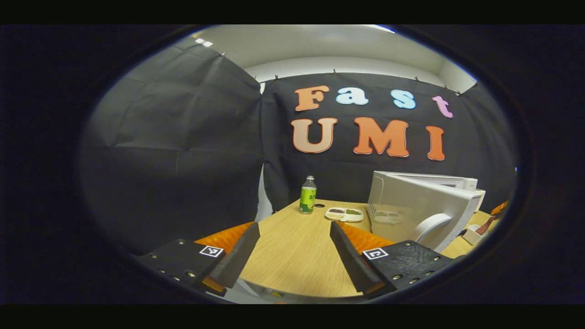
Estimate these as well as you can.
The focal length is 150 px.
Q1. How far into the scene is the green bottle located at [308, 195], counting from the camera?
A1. Maybe 60.1 centimeters.

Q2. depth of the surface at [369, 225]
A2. It's 48.3 centimeters away.

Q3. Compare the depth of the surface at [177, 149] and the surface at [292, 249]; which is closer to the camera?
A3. That's the surface at [292, 249].

